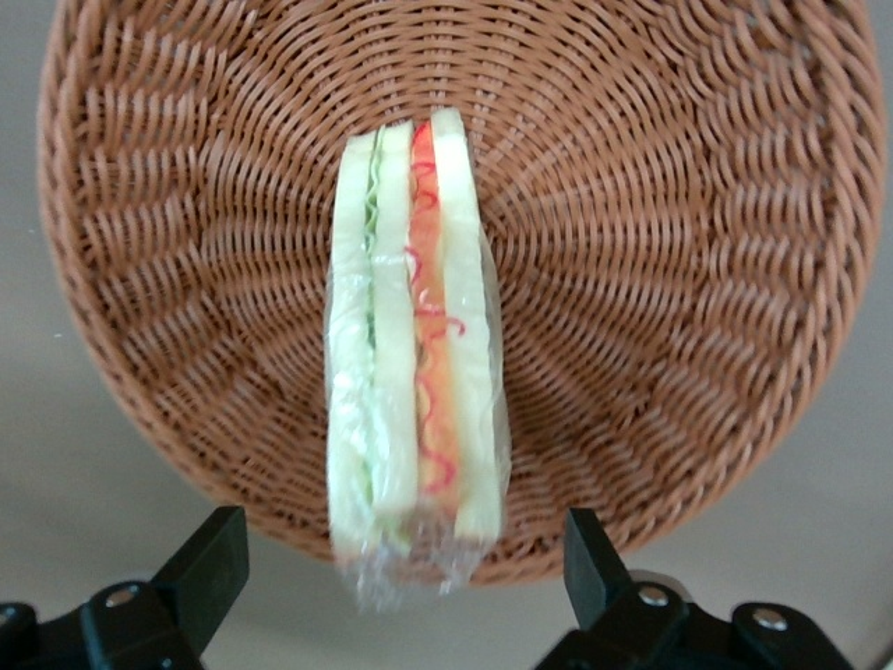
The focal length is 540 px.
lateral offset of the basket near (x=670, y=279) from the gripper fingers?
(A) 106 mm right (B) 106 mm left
A
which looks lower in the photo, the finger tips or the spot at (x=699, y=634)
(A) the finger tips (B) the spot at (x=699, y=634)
B
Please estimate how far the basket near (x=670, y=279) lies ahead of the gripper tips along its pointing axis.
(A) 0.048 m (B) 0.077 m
B
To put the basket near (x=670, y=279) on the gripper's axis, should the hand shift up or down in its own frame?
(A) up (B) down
A
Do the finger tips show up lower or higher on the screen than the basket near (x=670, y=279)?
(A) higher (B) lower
B
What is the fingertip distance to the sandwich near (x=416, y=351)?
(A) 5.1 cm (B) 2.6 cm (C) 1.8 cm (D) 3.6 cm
A
